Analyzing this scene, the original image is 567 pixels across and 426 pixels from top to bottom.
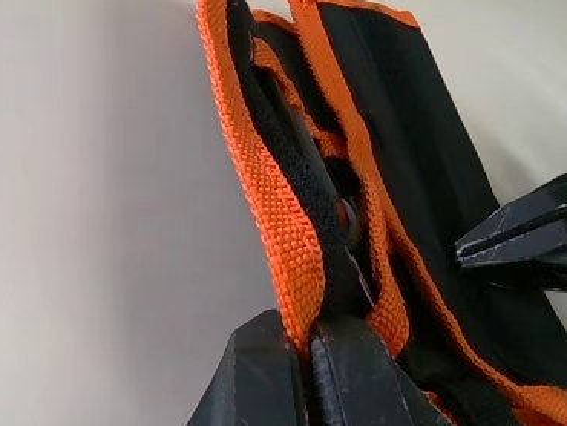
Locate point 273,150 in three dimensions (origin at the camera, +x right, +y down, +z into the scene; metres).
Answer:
(-0.002, -0.012, 0.122)

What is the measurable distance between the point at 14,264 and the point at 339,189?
98mm

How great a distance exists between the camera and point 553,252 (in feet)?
0.569

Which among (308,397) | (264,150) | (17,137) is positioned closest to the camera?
(308,397)

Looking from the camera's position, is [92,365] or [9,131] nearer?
[92,365]

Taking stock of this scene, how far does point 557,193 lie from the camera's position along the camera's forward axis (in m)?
0.179

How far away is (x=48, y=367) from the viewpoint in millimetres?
114

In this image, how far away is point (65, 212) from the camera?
0.140 m

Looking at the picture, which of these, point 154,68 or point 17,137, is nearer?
point 17,137

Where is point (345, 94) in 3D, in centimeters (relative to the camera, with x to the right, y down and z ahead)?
(2.1, -4.1, 21.9)

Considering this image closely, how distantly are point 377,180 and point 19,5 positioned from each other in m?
0.122

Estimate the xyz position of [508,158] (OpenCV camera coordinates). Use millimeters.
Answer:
(95, -23, 267)

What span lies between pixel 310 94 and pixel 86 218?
0.100 m

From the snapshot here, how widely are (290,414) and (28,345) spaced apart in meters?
0.072

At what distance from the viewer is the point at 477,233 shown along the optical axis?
0.186 metres

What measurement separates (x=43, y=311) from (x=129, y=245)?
0.028 metres

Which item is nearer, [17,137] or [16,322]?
[16,322]

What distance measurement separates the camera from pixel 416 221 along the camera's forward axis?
193mm

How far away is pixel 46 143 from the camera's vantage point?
15.1cm

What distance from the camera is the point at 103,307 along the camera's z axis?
12.8 centimetres

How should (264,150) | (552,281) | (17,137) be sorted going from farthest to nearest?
(552,281) → (17,137) → (264,150)

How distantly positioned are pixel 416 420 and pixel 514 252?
12.3 centimetres

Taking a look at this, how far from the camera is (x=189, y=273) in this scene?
145mm
